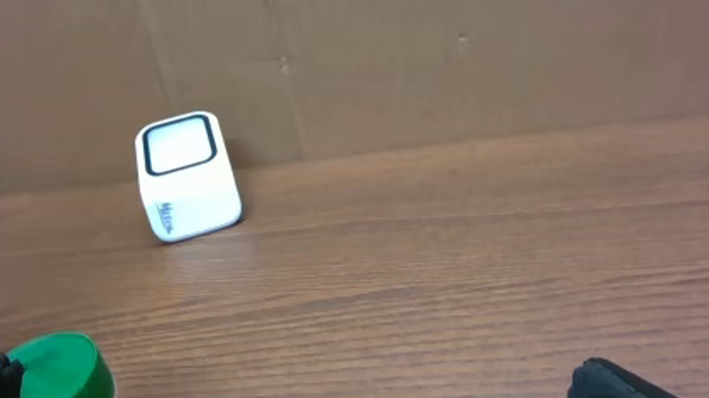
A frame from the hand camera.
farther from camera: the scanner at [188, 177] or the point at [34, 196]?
The point at [34, 196]

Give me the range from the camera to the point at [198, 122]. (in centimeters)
56.7 cm

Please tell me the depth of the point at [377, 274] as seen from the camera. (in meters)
0.428 m

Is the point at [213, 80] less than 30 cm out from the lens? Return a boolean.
False

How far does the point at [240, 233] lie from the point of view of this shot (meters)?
0.521 m

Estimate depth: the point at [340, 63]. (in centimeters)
59.2 cm

